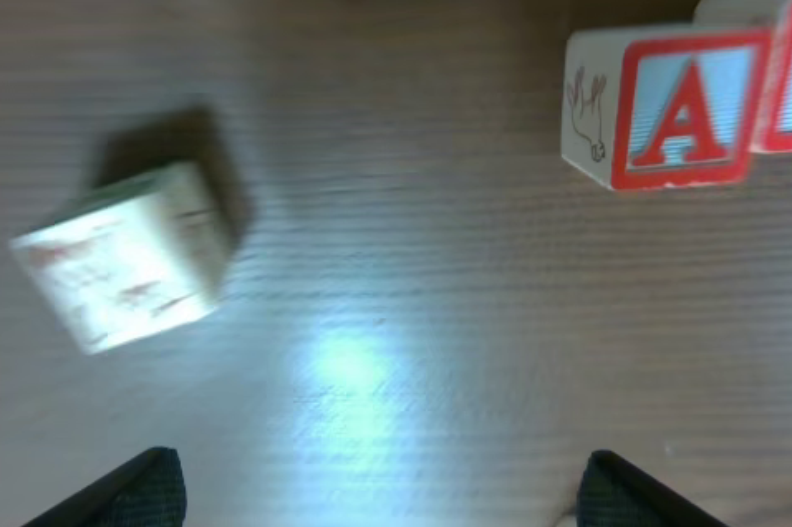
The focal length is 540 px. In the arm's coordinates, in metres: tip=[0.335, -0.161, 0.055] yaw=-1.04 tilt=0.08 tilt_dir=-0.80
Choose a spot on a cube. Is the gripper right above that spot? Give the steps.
Cube: pixel (661, 80)
Spot straight below the gripper: (356, 306)
Error right in the image ≈ 0.056 m
Error up in the image ≈ 0.064 m
Image right, in the arm's axes = (cos(yaw), sin(yaw)) = (cos(-1.04), sin(-1.04)) = (0.506, -0.862)
Image up, in the arm's axes = (-sin(yaw), cos(yaw)) = (0.862, 0.506)
Move = error right × image right + error up × image up = 0.056 × (0.506, -0.862) + 0.064 × (0.862, 0.506) = (0.084, -0.016) m
New position = tip + move = (0.335, -0.161) + (0.084, -0.016) = (0.419, -0.177) m
Length of the move = √(0.084² + (-0.016)²) = 0.086 m
Lined up (within 0.02 m)? 0.086 ≥ 0.02, so no
